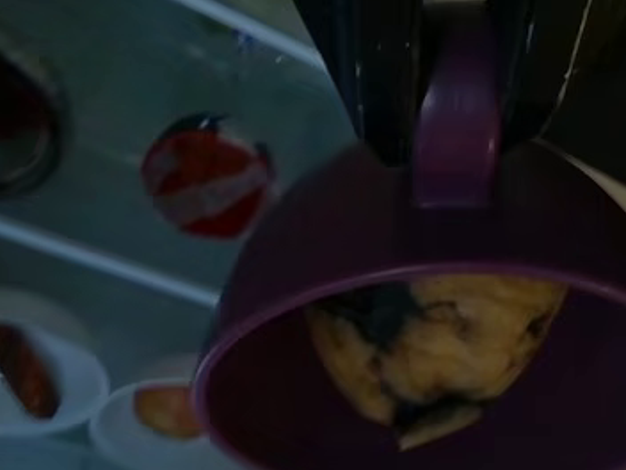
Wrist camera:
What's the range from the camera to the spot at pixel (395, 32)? That's 7.7 cm.
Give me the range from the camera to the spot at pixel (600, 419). Looks like 14.5 cm.
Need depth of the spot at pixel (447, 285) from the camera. 12.1 cm from the camera.
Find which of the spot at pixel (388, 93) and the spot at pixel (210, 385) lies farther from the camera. I think the spot at pixel (210, 385).
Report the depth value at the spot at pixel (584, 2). 7.0 cm, roughly.
